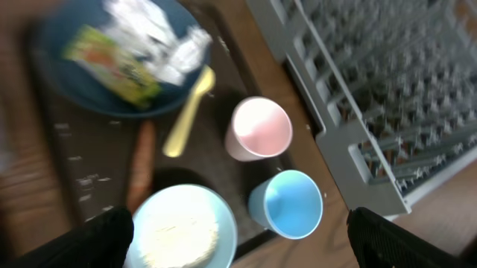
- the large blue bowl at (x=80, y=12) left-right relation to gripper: left
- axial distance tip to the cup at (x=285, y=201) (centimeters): 19.8
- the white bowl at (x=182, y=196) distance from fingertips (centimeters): 22.1
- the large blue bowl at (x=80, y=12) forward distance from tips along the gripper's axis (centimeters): 28.9
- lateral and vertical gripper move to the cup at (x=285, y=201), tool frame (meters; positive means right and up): 0.065, -0.166
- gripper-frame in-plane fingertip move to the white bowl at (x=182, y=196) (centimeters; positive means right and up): -7.1, -12.9
